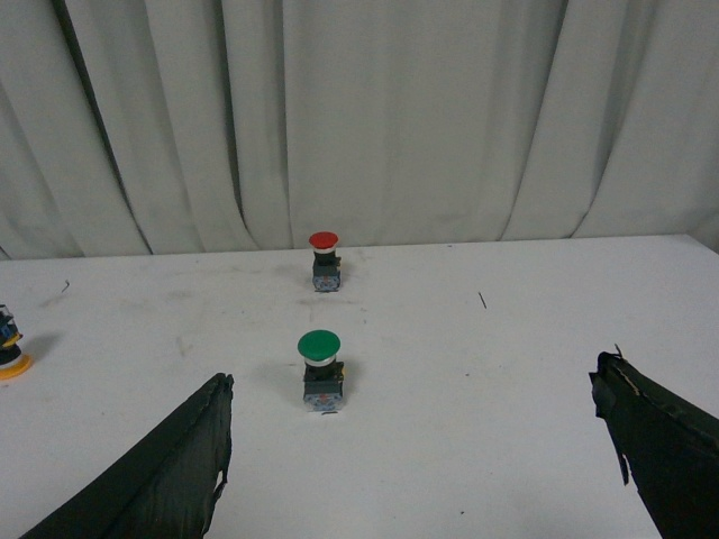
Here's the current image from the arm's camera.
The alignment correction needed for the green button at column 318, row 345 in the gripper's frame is 2 inches left and 7 inches down.
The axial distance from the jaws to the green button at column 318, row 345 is 9 inches.
